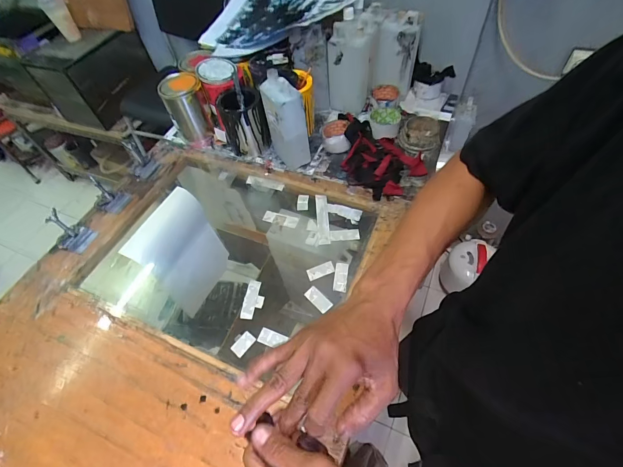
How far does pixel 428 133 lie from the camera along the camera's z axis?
0.823 metres

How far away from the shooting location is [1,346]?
0.615 metres

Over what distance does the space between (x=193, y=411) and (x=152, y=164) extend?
0.619 m

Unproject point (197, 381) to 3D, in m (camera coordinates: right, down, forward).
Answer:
(-0.195, 0.254, 0.557)

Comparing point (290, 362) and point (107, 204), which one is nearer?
point (290, 362)

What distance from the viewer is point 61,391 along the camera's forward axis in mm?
557

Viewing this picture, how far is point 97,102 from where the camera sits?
4.007 ft

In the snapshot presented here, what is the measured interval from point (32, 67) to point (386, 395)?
5.217 ft

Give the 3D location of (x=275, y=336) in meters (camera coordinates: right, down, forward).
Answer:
(-0.066, 0.187, 0.592)

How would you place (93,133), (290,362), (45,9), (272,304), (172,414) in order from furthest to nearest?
(93,133) > (45,9) > (272,304) > (172,414) > (290,362)

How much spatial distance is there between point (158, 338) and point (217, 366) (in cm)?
13.0

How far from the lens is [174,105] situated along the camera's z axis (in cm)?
80.9

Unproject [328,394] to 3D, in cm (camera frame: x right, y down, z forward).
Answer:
(1.4, 13.2, 26.5)

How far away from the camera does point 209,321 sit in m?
1.240

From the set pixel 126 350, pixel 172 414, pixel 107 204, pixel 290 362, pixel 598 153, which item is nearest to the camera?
pixel 290 362

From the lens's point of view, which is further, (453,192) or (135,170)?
(135,170)

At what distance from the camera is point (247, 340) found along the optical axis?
1.935 ft

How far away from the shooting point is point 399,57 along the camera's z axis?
0.884 meters

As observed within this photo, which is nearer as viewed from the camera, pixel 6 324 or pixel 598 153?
pixel 598 153

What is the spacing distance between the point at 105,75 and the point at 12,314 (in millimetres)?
888

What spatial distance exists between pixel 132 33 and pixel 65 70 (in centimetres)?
30.8

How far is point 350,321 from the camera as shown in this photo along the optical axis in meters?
0.299

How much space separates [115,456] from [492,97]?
3.953ft
